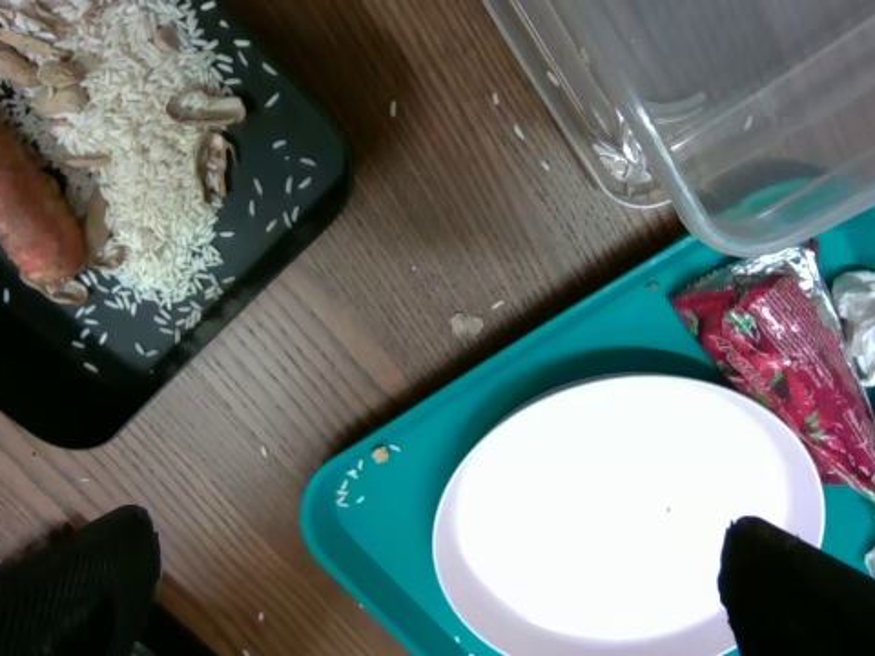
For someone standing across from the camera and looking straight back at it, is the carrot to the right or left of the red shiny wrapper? Right
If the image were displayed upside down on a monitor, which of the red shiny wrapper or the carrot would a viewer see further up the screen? The red shiny wrapper
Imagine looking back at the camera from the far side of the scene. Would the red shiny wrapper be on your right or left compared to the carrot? Left
